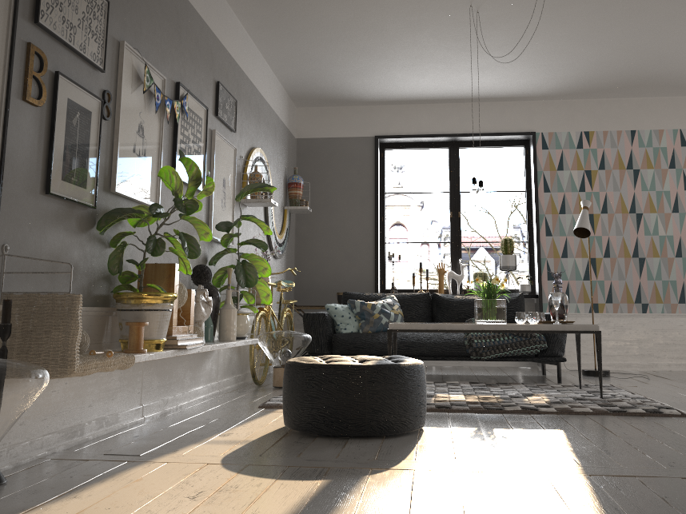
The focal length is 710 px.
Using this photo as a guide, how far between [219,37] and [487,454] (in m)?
3.70

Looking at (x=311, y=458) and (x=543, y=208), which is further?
(x=543, y=208)

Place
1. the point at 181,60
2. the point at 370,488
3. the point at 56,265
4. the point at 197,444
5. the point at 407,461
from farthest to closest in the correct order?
the point at 181,60 → the point at 197,444 → the point at 56,265 → the point at 407,461 → the point at 370,488

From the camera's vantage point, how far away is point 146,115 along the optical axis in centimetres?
388

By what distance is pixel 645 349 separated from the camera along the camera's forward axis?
762cm

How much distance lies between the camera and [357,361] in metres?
3.59

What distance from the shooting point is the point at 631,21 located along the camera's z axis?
5742mm

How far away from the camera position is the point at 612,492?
7.79 ft

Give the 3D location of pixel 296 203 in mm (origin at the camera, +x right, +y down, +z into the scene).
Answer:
(-509, -584, 7672)

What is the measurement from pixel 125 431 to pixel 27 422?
755 millimetres

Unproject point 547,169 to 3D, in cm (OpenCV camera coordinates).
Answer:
(230, -99, 790)

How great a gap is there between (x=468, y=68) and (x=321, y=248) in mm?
2630

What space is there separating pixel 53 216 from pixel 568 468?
7.54 ft

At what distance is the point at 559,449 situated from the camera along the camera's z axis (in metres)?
3.11

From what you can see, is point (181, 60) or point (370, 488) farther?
point (181, 60)

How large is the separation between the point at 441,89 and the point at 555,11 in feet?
6.95

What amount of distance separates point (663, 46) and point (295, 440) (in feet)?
16.8

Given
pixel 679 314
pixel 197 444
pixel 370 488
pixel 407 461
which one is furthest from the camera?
pixel 679 314

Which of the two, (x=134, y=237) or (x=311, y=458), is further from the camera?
(x=134, y=237)

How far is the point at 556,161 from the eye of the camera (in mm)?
7892

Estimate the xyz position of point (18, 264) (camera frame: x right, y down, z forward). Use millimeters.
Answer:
(-1249, 26, 2751)

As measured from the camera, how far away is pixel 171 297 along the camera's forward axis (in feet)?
11.2

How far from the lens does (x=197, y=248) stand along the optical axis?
3.41m
